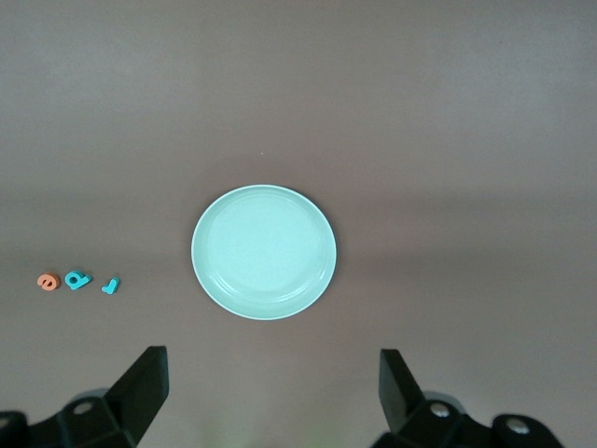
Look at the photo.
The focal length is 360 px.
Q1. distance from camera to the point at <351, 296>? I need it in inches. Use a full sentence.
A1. The depth of the point at <351, 296> is 21.2 in.

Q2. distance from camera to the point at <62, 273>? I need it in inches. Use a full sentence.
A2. The depth of the point at <62, 273> is 20.7 in.

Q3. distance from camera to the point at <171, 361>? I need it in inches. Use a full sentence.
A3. The depth of the point at <171, 361> is 22.5 in.

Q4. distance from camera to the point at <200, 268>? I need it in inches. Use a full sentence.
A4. The depth of the point at <200, 268> is 19.8 in.

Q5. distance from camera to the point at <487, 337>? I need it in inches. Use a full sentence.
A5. The depth of the point at <487, 337> is 22.1 in.

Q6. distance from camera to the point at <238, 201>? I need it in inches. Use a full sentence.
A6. The depth of the point at <238, 201> is 19.3 in.

